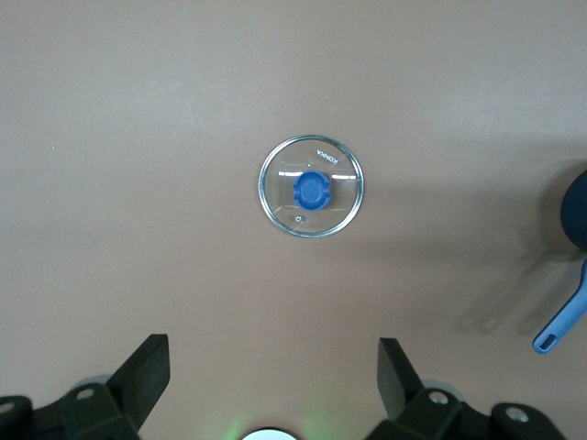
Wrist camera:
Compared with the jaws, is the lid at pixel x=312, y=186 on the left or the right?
right
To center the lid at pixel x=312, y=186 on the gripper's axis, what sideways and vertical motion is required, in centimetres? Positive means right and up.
[3.4, 8.6]
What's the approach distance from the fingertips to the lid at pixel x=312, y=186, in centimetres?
38.3
